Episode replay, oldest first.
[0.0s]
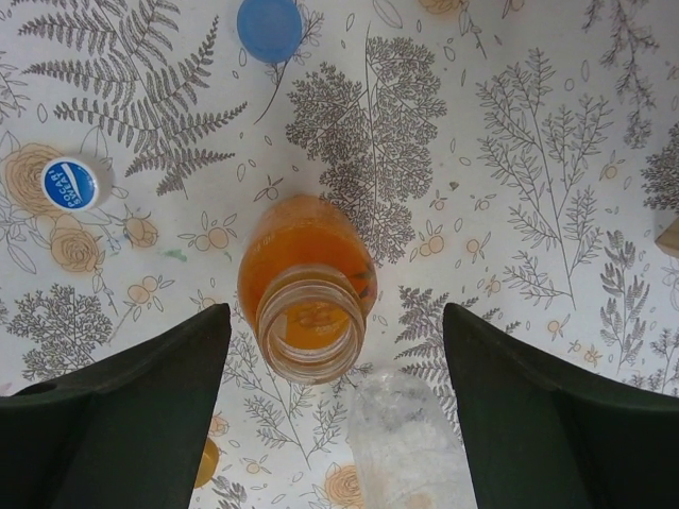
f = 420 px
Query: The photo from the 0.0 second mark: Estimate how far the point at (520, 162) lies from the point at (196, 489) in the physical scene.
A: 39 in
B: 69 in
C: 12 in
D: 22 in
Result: C
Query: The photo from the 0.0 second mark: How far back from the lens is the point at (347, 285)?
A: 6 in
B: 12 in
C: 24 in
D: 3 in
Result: A
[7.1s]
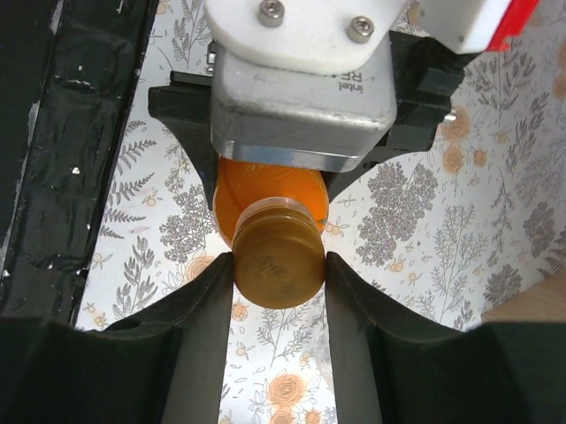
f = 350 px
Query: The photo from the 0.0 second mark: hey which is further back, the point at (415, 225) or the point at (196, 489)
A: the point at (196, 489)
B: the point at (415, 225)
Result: A
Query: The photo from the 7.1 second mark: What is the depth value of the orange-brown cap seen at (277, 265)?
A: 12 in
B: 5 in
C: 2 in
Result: B
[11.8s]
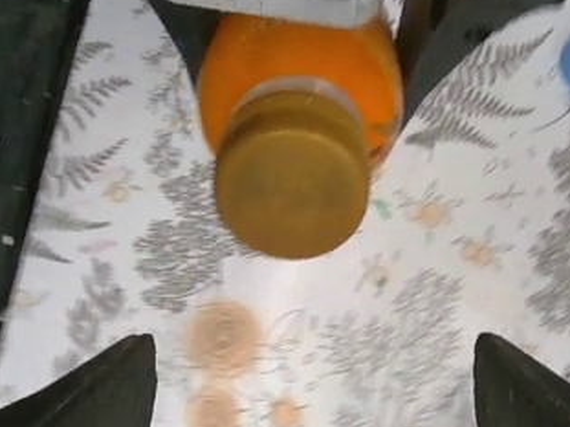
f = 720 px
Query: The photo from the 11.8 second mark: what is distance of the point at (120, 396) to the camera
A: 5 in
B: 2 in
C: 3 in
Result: A
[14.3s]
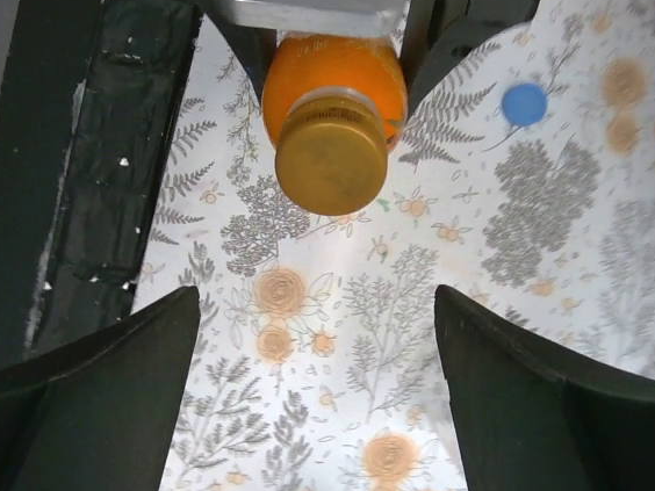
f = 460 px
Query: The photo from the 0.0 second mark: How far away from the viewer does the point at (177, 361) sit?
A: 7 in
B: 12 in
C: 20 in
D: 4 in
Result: D
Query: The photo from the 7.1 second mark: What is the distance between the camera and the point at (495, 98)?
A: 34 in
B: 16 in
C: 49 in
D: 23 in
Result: B
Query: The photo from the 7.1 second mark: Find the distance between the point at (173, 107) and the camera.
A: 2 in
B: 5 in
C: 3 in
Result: B
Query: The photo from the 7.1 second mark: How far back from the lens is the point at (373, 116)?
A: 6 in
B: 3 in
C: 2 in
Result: B
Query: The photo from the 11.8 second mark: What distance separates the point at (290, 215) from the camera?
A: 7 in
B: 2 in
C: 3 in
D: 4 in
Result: A
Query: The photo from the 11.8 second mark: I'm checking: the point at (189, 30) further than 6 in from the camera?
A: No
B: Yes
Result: B
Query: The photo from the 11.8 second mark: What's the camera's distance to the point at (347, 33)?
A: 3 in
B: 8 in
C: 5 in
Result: B
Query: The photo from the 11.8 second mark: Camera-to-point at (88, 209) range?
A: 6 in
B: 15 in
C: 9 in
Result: B
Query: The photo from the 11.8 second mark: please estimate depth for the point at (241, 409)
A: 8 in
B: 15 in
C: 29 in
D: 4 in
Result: B
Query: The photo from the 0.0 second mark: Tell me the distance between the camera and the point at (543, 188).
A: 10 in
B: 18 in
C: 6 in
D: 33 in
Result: A
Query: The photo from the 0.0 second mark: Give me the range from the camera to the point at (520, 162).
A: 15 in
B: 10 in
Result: B
